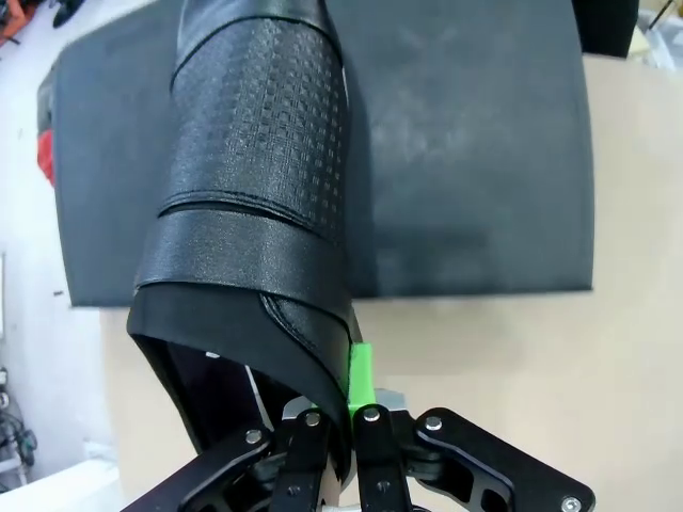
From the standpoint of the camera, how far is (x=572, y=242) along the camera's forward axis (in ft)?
0.727

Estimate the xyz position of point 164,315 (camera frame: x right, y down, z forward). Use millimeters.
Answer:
(-46, 13, 91)

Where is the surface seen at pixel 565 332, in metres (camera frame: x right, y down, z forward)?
(0.183, 0.057, 0.281)

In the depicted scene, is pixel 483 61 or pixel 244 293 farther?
pixel 483 61

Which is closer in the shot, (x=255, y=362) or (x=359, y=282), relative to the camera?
(x=255, y=362)

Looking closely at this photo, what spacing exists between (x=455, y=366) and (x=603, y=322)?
0.136m

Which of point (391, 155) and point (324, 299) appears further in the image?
point (391, 155)

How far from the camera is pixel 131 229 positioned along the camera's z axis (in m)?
0.277

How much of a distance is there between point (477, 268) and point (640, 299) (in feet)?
0.588

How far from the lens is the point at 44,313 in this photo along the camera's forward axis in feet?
5.111

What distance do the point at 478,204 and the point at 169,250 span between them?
18.9 centimetres

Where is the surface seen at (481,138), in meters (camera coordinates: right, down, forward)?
(0.086, -0.078, 0.222)

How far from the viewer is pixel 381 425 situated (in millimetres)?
100

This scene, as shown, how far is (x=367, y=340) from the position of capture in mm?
314

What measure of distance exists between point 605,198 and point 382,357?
239 millimetres

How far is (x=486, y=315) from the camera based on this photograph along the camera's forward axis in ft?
0.973

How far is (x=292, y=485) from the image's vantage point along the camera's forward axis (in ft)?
0.255

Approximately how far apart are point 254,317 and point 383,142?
6.78 inches

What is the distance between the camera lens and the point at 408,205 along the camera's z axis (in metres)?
0.240

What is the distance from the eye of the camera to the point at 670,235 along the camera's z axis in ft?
0.862

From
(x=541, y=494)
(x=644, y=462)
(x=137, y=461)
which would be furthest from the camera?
(x=137, y=461)

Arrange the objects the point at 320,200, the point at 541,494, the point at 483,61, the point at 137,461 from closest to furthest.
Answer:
the point at 541,494 → the point at 320,200 → the point at 483,61 → the point at 137,461

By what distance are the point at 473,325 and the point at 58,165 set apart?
0.396m
